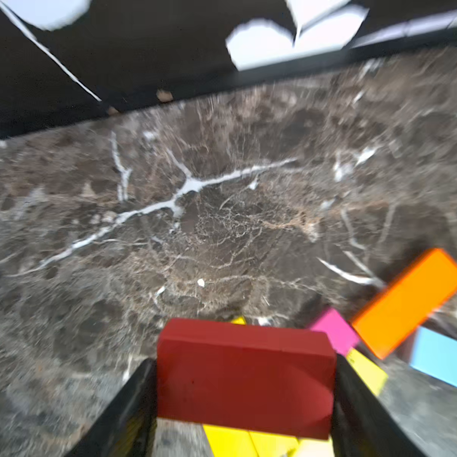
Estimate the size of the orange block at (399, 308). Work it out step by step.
Physical span ≈ 9.0 cm
Edges: (364, 341), (453, 260)
Span in the image = √((453 - 364)² + (341 - 260)²) = 120 px
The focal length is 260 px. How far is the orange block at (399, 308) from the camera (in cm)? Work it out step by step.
Distance = focal length · physical span / span in the image = 260 · 9.0 / 120 = 19.5 cm
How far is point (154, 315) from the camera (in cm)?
22.3
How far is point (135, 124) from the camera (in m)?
0.261
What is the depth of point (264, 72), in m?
0.272
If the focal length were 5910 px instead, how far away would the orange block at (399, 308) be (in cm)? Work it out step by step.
Distance = focal length · physical span / span in the image = 5910 · 9.0 / 120 = 443.2 cm
